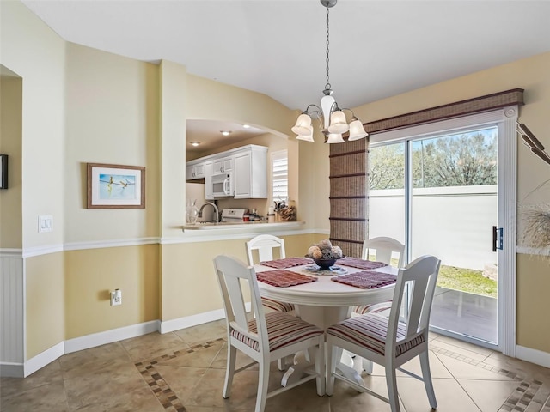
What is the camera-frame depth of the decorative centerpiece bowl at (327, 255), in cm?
237.9
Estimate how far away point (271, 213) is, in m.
4.84
